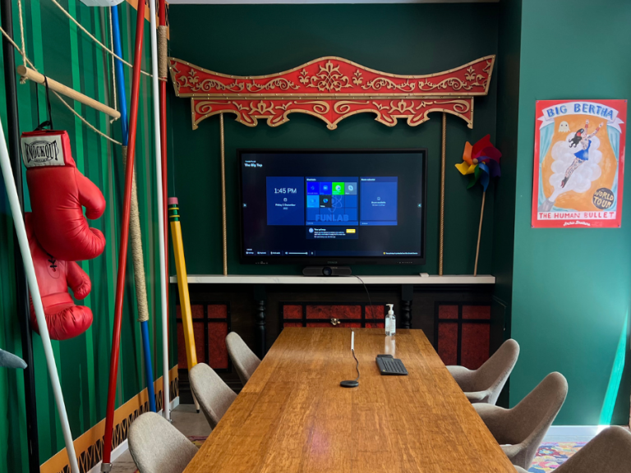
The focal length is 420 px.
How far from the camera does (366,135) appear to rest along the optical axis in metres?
3.30

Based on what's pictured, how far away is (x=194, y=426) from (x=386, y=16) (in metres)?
3.41

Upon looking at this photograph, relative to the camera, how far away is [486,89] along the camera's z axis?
119 inches

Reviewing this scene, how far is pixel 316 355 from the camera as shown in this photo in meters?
2.21

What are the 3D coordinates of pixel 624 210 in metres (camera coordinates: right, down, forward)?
(2.10, -0.18, 2.63)

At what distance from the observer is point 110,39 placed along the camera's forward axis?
2695 millimetres

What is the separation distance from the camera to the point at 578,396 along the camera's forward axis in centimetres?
276

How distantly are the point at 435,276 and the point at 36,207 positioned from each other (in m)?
2.54

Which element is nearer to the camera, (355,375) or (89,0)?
(355,375)

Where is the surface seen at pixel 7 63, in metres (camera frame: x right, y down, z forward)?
(-1.22, -0.69, 1.80)

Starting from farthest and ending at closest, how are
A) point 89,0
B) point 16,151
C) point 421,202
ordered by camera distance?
point 421,202 > point 89,0 > point 16,151

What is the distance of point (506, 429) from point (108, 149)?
2.66 m

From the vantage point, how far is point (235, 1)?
131 inches

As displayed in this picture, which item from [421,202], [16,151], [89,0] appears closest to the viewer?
[16,151]

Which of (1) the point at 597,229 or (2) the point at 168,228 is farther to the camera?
(2) the point at 168,228

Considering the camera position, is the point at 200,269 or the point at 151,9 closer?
the point at 151,9

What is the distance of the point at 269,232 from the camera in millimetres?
3301

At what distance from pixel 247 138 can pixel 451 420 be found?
8.71 ft

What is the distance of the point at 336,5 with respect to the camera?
3255mm

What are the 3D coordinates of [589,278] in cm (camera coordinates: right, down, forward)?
(190, 29, 271)

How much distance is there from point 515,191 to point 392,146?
1.02 m

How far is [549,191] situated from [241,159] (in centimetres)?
224

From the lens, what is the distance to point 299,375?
1.91 metres
